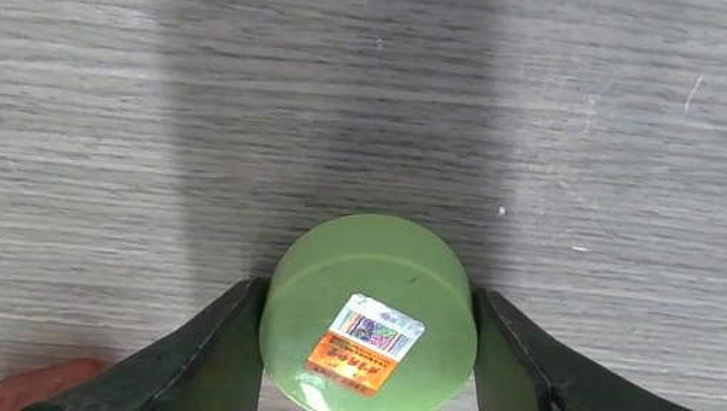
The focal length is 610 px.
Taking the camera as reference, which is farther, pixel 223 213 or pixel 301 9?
pixel 223 213

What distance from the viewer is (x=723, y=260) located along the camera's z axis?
14.2 centimetres

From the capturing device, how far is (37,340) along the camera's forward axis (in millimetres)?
162

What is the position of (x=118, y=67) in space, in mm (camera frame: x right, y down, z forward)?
(-51, -28, 129)

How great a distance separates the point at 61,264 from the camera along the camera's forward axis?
0.151 metres

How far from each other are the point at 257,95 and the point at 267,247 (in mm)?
37

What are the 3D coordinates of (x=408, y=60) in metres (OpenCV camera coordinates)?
(0.009, -0.029, 0.125)

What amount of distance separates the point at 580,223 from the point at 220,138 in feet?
0.273

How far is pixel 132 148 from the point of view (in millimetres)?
137

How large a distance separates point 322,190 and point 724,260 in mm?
97

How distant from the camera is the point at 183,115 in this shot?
13.3 cm

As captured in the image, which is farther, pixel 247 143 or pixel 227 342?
pixel 247 143

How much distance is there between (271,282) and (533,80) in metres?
0.071

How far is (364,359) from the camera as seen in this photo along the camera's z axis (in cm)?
13.3

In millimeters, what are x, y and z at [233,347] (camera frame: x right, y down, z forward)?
(-24, 27, 114)

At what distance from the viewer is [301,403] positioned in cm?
13.9

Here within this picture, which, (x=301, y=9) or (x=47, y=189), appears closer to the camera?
(x=301, y=9)

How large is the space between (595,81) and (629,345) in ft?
0.234

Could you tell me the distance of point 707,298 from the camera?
0.147 m

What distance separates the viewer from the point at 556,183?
135mm

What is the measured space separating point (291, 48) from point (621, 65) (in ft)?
0.219
